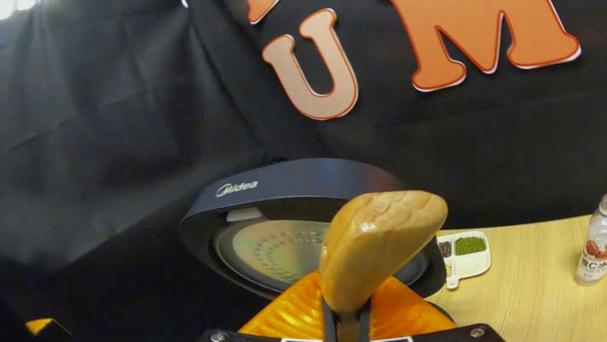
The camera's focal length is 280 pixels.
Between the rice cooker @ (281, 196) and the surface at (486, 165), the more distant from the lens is the surface at (486, 165).
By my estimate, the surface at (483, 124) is 430 mm from the camera.
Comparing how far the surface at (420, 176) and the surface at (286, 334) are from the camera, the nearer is the surface at (286, 334).
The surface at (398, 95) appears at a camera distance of 512 mm.
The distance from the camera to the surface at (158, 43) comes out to 764 mm.
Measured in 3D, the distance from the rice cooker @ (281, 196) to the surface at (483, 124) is 471 mm.
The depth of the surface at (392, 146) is 589 mm.
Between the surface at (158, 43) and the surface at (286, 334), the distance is 1017 mm.
